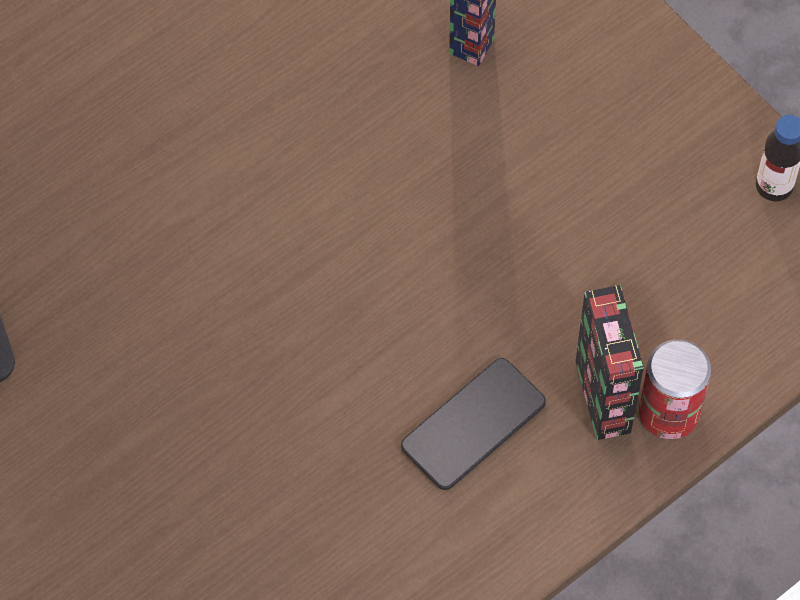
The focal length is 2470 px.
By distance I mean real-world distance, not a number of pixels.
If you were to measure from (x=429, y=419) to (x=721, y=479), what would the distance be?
0.880 m

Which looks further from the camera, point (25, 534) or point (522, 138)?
point (522, 138)

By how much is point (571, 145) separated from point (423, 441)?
40.3cm

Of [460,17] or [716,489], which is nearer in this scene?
[460,17]

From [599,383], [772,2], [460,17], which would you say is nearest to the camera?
[599,383]

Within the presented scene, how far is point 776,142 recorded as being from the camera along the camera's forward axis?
8.802ft

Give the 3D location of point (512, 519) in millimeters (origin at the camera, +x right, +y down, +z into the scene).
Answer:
(119, 232, 2618)

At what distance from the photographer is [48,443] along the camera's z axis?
8.730 feet

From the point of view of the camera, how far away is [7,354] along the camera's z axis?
8.844 ft

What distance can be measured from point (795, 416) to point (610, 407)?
37.39 inches

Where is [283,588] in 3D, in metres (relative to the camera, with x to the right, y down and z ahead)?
(-0.122, 0.302, 2.588)

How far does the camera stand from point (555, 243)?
2.758 metres

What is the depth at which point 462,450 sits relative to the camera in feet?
8.673

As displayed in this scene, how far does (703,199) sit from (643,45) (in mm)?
210

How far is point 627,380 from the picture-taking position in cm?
252.3

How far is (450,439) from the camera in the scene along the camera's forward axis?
104.29 inches

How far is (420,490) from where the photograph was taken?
8.639ft
